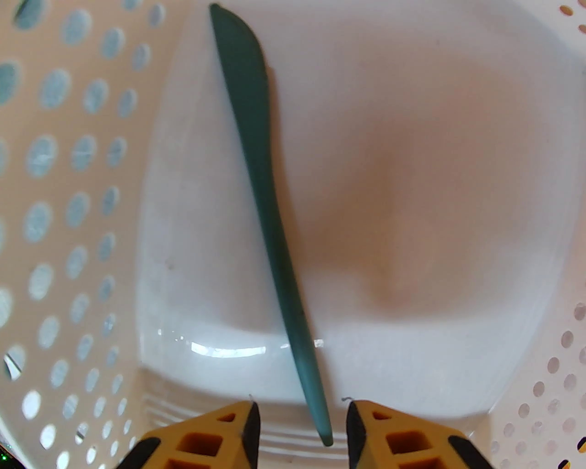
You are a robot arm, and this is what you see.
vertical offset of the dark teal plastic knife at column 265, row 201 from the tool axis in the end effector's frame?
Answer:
Up: 2.1 inches.
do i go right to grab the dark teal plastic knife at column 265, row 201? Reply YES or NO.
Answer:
NO.
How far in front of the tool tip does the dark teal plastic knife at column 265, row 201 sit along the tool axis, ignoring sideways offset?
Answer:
1.5 inches.
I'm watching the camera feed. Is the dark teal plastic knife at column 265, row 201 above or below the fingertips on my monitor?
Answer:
Above.
